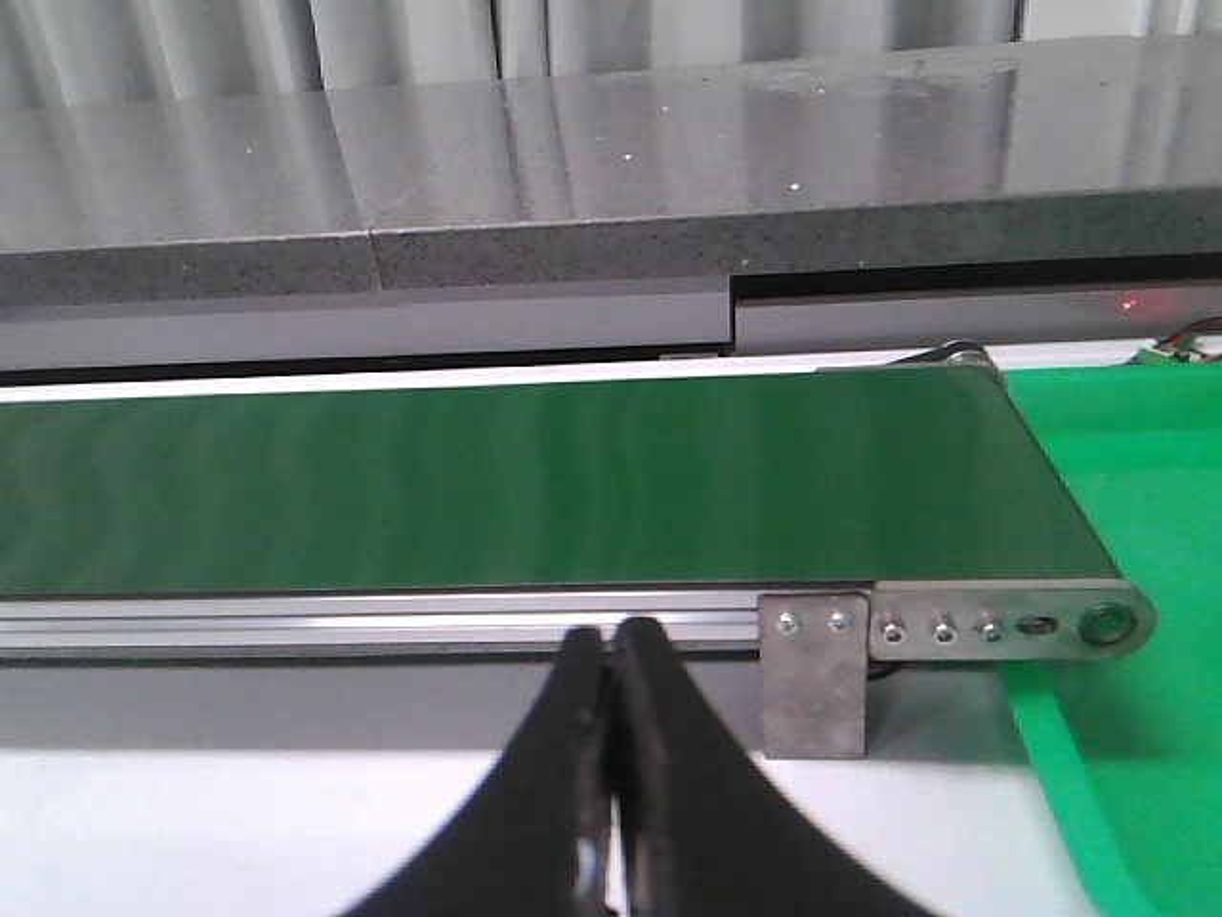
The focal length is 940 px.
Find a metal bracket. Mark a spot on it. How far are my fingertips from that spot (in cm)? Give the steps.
Where the fingertips would meet: pixel (628, 694), depth ≈ 11.7 cm
Metal bracket: pixel (821, 669), depth ≈ 30.5 cm
Forward = object depth - fingertip depth = 30.5 - 11.7 = 18.8 cm
Right of the fingertips ≈ 6.7 cm
Down from the fingertips ≈ 4.4 cm
Distance = √(forward² + right² + down²) = √(18.8² + 6.7² + 4.4²) = 20.4 cm
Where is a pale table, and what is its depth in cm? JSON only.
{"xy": [231, 831], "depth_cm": 31.9}
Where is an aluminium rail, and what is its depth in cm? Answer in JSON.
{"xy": [384, 616], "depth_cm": 31.6}
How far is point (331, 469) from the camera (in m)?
0.385
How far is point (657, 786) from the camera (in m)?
0.078
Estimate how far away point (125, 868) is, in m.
0.309
